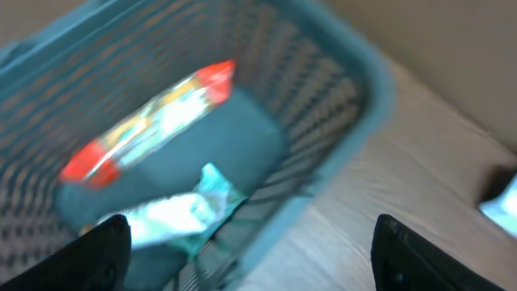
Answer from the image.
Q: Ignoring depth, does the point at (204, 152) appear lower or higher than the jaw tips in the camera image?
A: higher
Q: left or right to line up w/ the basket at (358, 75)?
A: right
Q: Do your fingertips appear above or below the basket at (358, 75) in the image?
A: below
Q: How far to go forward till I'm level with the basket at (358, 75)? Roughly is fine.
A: 10 inches
